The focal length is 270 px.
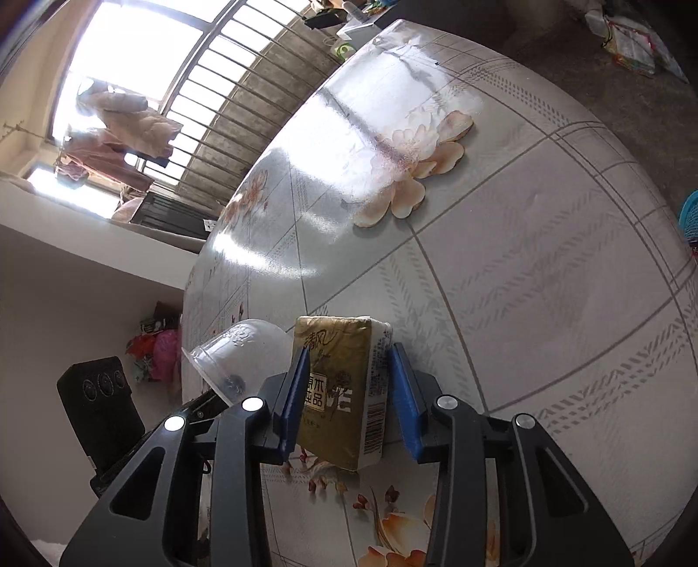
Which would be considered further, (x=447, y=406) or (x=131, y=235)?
(x=131, y=235)

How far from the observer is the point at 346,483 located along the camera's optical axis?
0.406 ft

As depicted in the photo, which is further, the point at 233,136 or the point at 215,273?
the point at 233,136

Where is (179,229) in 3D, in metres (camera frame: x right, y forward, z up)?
(-1.077, 1.459, 0.380)

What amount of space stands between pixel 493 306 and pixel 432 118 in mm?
133

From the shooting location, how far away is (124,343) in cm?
115.9

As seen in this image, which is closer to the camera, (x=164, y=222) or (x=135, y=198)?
(x=164, y=222)

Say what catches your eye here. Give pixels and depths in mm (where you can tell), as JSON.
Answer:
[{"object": "golden tissue pack", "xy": [336, 388], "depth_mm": 110}, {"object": "teal basket", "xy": [691, 218]}, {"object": "bowl", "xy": [244, 348], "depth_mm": 141}]

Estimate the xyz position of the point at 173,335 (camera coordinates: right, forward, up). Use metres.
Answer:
(-0.905, 1.177, -0.245)

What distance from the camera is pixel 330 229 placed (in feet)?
0.647

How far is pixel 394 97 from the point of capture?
0.188 meters

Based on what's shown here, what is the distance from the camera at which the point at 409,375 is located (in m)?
0.092

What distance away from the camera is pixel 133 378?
1.133m

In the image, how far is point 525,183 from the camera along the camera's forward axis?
0.098 metres

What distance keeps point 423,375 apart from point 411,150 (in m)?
0.140

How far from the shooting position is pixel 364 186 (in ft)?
0.599

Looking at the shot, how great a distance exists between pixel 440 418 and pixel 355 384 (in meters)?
0.041

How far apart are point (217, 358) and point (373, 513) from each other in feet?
0.398
